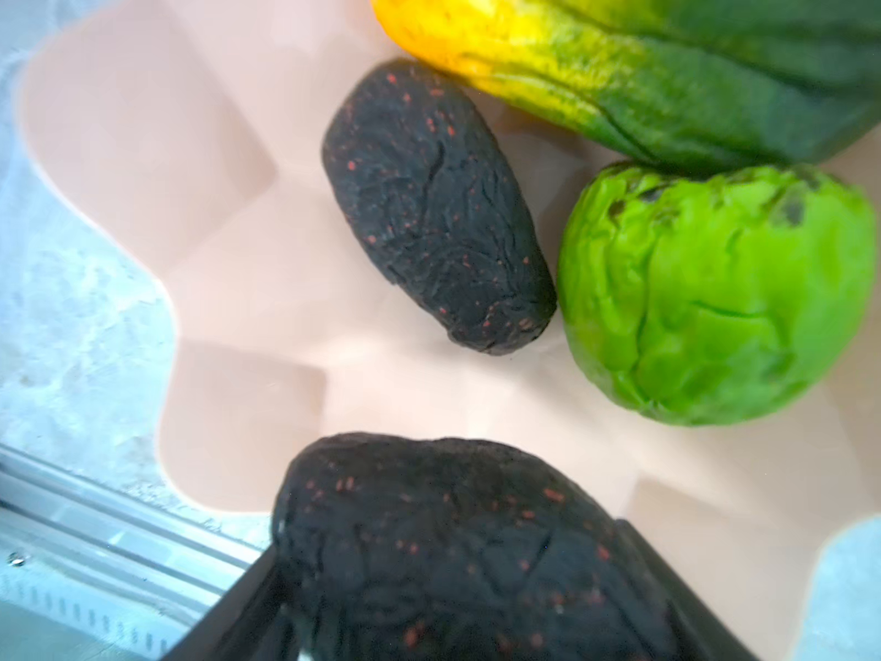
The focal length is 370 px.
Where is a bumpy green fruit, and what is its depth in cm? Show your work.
Pixel: (715, 278)
Edge pixels: (715, 423), (718, 175)
Size in pixels = √((718 − 715)² + (423 − 175)²) = 248 px
Physical size ≈ 5.5 cm
Depth = focal length × physical size / size in pixels = 370 × 5.5 / 248 = 8.2 cm
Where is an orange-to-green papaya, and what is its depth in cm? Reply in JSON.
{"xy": [704, 86], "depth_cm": 8.0}
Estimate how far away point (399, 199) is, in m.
0.092
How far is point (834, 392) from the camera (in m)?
0.110
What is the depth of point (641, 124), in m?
0.088
